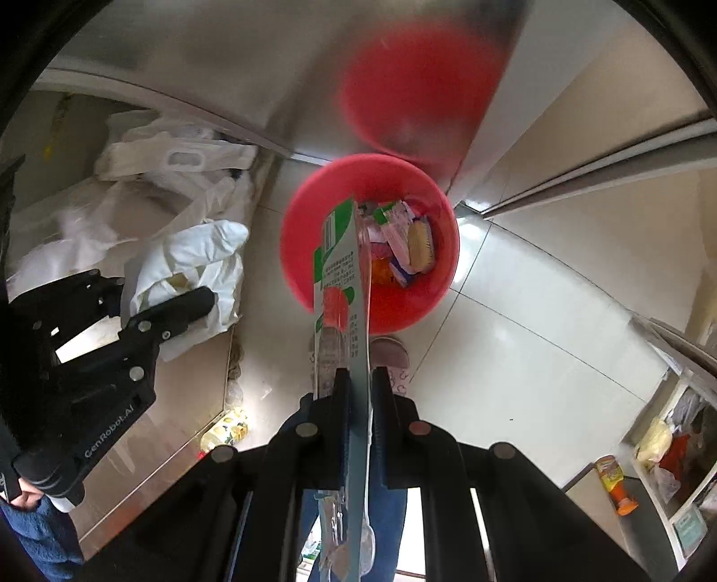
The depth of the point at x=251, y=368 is 69.0 cm.
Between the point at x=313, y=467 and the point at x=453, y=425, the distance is 63.5 cm.
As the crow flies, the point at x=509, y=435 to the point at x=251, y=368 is 71.5 cm.
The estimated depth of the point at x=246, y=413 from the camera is 74.4 cm.
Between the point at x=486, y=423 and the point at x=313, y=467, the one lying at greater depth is the point at x=486, y=423.
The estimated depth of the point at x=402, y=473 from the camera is 6.3 cm.
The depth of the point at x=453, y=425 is 59.6 cm.
